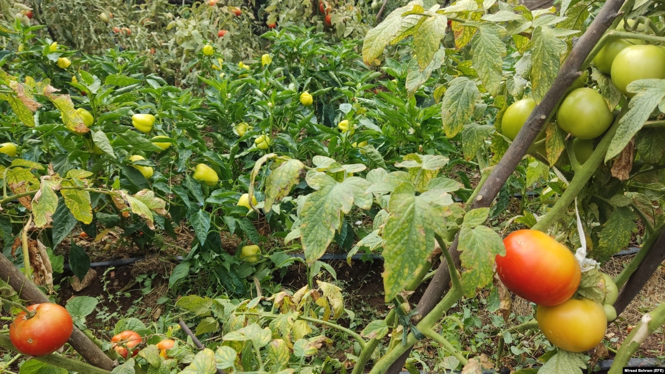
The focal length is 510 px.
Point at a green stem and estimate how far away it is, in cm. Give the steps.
Position in the image: (580, 178)
Opposite edges: (542, 230), (627, 105)
Size in pixels = sqrt((627 - 542)^2 + (230 - 105)^2) = 151 px
Real size ≈ 17.0 cm
Depth = focal length * real size / size in pixels = 510 * 17.0 / 151 = 57.4 cm
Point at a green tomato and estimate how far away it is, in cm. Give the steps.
Position in the image: (584, 114)
Opposite edges: (559, 107), (612, 120)
Size in pixels = sqrt((612 - 559)^2 + (120 - 107)^2) = 55 px
Real size ≈ 6.0 cm
Depth = focal length * real size / size in pixels = 510 * 6.0 / 55 = 55.6 cm
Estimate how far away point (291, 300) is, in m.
0.83
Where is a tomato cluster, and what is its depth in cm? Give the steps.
Position in the image: (554, 289)
Opposite edges: (508, 235), (598, 342)
Size in pixels = sqrt((598 - 508)^2 + (342 - 235)^2) = 140 px
Real size ≈ 14.7 cm
Depth = focal length * real size / size in pixels = 510 * 14.7 / 140 = 53.5 cm
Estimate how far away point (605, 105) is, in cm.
55.2
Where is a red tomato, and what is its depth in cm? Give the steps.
Position in the image: (538, 268)
Opposite edges: (503, 243), (576, 290)
Size in pixels = sqrt((576 - 503)^2 + (290 - 243)^2) = 87 px
Real size ≈ 8.8 cm
Depth = focal length * real size / size in pixels = 510 * 8.8 / 87 = 51.6 cm
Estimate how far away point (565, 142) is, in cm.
59.9
